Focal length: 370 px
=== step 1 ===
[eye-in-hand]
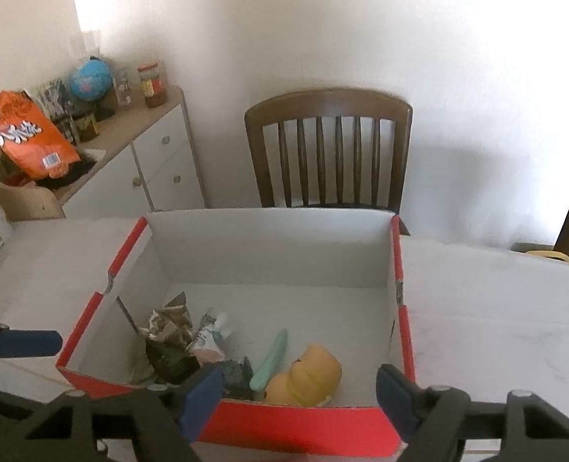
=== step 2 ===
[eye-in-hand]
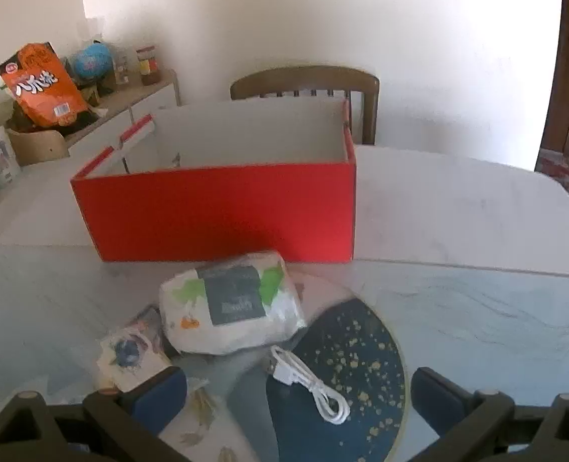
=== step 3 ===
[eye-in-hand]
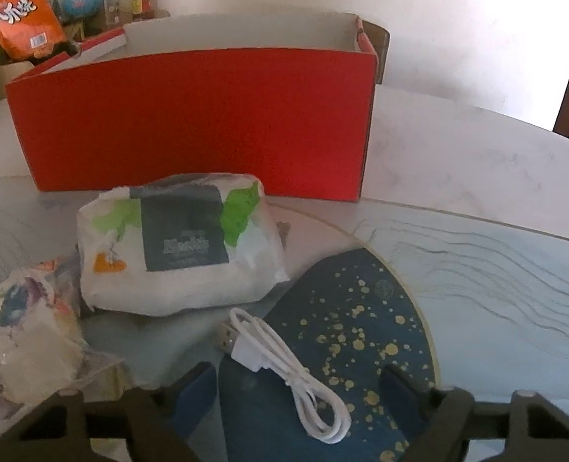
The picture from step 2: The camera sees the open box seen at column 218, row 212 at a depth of 0.336 meters.
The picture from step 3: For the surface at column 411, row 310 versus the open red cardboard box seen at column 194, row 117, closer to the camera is the surface at column 411, row 310.
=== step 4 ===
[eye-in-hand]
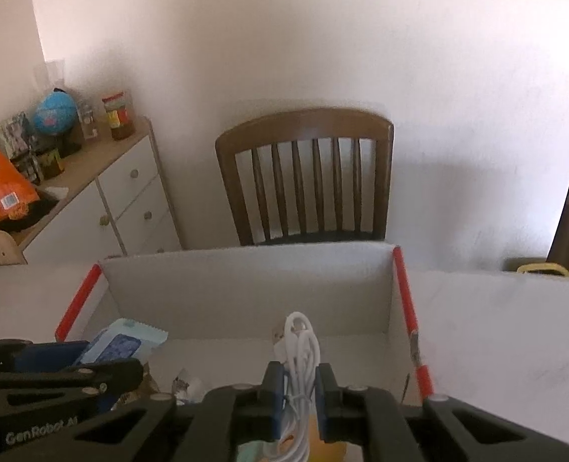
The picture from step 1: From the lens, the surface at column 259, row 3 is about 0.885 meters away.
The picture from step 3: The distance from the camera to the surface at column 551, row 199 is 0.285 meters.
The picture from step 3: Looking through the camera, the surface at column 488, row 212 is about 0.262 meters away.
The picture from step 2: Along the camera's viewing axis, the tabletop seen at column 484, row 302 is 0.302 meters out.
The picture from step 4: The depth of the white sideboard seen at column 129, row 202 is 0.942 meters.
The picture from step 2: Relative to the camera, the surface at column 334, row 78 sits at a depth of 1.073 meters.
